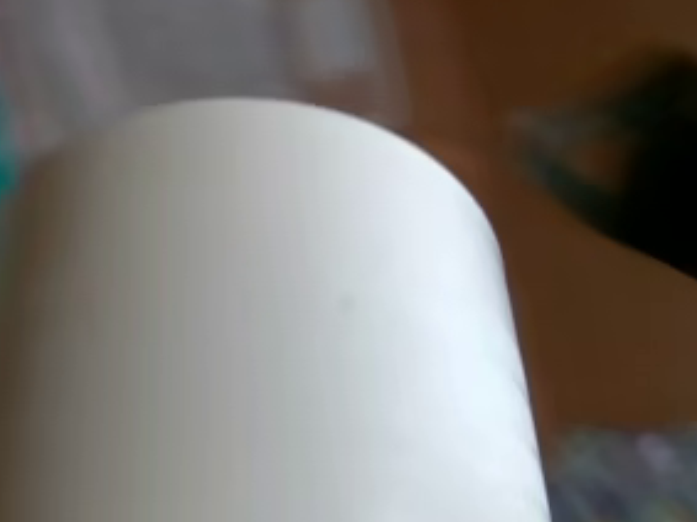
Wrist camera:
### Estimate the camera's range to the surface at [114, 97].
approx. 0.567 m

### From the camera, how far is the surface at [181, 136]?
approx. 0.078 m

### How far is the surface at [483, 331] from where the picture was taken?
approx. 0.084 m

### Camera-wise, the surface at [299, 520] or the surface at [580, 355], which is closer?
the surface at [299, 520]

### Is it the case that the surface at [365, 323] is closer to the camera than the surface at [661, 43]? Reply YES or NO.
YES

